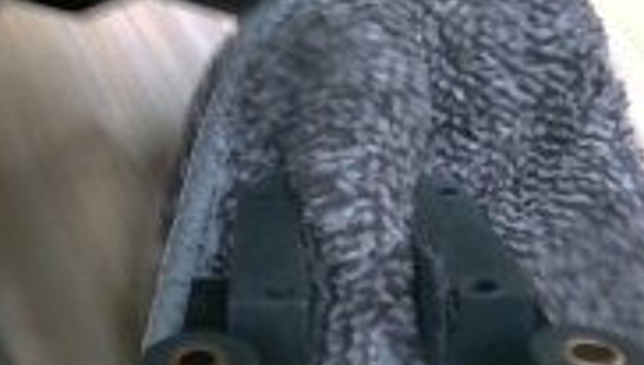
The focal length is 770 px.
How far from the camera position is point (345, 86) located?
0.088 metres

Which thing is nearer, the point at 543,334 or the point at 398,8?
the point at 543,334

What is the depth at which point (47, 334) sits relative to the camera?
0.456 feet

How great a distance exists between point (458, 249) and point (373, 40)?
0.028m

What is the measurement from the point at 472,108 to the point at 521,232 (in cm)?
1.7

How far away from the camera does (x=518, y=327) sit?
0.230 feet

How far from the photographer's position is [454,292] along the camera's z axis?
0.230 feet

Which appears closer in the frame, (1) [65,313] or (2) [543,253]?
(2) [543,253]

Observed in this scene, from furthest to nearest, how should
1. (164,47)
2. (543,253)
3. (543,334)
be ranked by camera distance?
1. (164,47)
2. (543,253)
3. (543,334)

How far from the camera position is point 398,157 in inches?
3.39

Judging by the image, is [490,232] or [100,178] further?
[100,178]

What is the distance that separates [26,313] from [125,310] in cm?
1.8

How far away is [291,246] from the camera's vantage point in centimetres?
7.7

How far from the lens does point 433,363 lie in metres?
0.074

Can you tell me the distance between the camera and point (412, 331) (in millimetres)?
77

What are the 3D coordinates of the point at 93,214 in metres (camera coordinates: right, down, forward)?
(-0.045, 0.006, 0.150)

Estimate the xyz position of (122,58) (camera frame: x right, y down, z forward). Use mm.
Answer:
(-44, -27, 165)

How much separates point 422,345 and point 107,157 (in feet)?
0.320

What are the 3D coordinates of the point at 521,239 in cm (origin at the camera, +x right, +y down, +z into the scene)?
(2.3, 0.7, 9.2)

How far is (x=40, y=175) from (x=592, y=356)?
4.63 inches

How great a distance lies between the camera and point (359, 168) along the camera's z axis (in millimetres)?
83

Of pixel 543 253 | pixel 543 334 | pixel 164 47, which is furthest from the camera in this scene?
pixel 164 47

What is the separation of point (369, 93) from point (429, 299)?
0.99 inches
